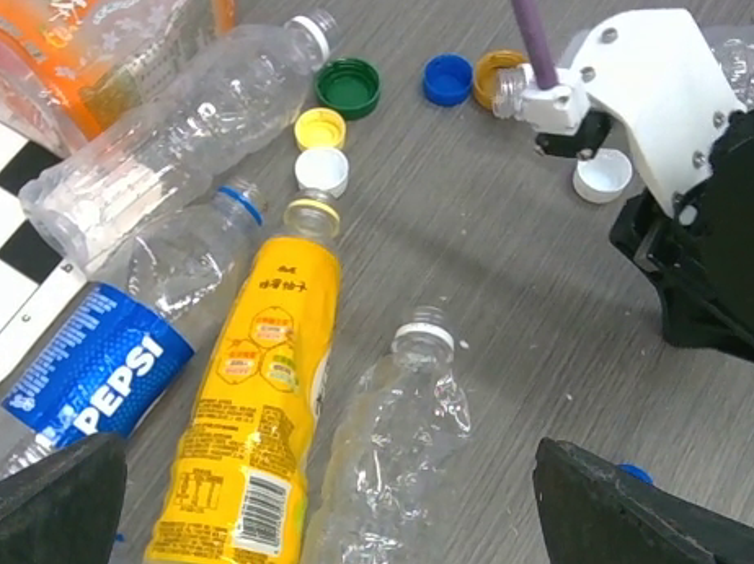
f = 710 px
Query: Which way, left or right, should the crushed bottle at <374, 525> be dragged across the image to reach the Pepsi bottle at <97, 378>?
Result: left
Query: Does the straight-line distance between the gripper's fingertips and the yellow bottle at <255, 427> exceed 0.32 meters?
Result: no
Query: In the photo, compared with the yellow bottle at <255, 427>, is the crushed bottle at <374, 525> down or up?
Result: down
